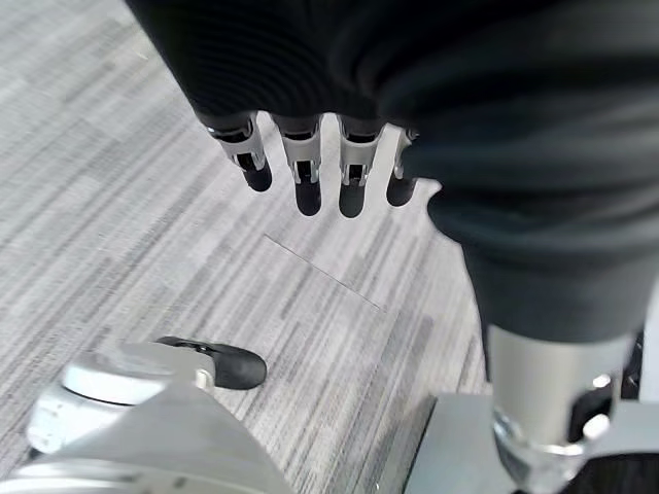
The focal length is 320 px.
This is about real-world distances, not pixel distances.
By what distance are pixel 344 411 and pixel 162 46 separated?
594 millimetres

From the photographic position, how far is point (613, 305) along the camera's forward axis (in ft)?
0.184

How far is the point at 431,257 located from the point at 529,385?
0.687 metres

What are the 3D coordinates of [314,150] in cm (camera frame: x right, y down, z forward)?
(-1.0, -5.3, 14.8)

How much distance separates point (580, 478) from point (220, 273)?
55.2cm

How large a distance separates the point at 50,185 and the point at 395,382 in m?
0.688

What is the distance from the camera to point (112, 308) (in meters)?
0.509

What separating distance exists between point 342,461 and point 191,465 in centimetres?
47.3

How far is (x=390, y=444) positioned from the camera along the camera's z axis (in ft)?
1.923

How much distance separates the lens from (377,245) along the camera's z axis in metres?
0.694

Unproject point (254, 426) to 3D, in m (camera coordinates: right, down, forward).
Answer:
(-0.132, 0.259, 0.522)

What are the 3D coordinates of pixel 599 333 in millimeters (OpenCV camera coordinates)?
(48, 12, 59)

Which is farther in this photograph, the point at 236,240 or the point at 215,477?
the point at 236,240

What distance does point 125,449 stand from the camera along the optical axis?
15.7 centimetres

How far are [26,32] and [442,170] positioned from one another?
0.890m

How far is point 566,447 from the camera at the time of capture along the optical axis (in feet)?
0.241

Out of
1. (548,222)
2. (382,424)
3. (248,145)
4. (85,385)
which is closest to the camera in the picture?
(548,222)

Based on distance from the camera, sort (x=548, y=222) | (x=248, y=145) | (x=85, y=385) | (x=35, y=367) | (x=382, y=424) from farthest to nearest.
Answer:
(x=382, y=424), (x=35, y=367), (x=85, y=385), (x=248, y=145), (x=548, y=222)

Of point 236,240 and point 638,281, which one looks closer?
point 638,281

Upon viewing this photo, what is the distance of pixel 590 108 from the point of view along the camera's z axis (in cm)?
4.4

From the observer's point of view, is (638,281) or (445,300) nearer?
(638,281)

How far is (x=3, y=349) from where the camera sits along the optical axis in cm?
45.3

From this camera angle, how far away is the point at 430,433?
1.856 feet
